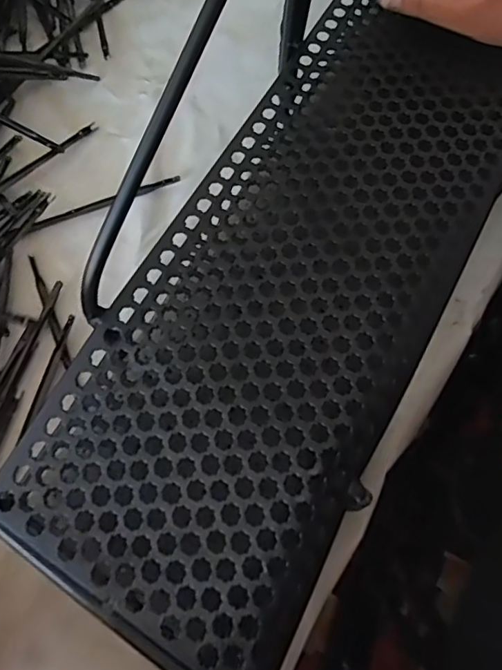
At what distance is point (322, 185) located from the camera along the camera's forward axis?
11.17 inches

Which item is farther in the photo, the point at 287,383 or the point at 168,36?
the point at 168,36

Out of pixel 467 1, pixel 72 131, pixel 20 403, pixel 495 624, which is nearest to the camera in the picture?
pixel 495 624

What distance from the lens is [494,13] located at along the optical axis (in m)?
0.28

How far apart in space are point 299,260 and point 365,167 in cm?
6.6

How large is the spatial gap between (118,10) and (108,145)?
133mm

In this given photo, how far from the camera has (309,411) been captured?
25.7 centimetres

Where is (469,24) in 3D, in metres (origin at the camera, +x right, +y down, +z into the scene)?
(0.126, -0.178, 0.286)

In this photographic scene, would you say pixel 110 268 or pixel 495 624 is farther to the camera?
pixel 110 268

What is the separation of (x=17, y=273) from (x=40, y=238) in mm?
28

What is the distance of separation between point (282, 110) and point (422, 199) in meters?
0.09

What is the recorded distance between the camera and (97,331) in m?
0.27

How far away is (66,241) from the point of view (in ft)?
1.19

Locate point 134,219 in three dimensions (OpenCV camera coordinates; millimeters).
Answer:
(-81, -82, 367)

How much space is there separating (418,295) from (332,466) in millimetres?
89

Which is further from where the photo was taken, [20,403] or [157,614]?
[20,403]

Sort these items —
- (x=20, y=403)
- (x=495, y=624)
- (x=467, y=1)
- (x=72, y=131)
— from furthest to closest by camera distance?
(x=72, y=131) → (x=20, y=403) → (x=467, y=1) → (x=495, y=624)

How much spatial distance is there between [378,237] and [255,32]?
0.24 m

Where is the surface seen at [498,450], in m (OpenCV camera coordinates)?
(0.130, 0.056, 0.311)

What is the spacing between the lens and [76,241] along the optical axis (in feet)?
1.19

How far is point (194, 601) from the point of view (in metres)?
0.25

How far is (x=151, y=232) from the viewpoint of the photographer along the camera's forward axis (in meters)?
0.37

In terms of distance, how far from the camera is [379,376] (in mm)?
261
